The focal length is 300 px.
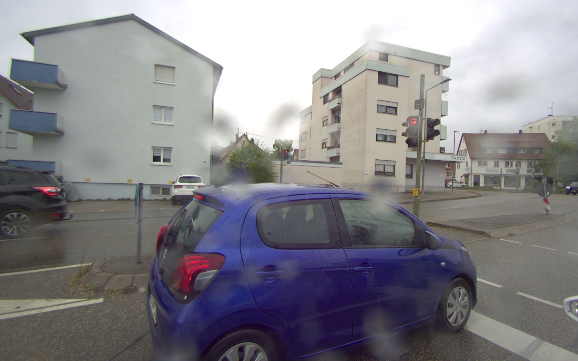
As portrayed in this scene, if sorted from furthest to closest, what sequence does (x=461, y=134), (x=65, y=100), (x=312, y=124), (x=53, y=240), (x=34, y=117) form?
(x=461, y=134) → (x=312, y=124) → (x=65, y=100) → (x=34, y=117) → (x=53, y=240)

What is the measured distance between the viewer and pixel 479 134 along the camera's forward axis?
71.3 m

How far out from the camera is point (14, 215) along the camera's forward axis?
685cm

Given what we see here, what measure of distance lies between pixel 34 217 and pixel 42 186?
0.75 metres

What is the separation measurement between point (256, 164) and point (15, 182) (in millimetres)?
10894

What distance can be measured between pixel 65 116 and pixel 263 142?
12.0 metres

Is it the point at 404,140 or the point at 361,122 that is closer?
the point at 404,140

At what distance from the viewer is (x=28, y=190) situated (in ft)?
23.2

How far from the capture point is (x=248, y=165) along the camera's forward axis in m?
16.9

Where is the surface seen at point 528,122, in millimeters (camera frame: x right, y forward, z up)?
(59737, 74523, 14555)

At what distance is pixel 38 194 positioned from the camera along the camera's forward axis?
7.08m

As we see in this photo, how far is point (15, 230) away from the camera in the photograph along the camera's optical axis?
7488 mm

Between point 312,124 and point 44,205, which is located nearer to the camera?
point 44,205

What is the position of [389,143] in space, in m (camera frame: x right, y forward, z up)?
(10.09, 30.27, 3.84)

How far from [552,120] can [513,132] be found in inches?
301

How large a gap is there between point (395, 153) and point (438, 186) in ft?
27.7

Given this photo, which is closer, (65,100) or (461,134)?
(65,100)

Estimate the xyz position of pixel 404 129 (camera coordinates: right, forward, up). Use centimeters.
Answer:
(300, 786, 135)

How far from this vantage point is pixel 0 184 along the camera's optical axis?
22.2 feet

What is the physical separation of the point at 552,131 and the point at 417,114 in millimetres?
71458

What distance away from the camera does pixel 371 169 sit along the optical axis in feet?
97.1

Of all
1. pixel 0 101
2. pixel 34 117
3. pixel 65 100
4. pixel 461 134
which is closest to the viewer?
pixel 34 117

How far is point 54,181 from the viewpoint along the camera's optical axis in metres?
7.32
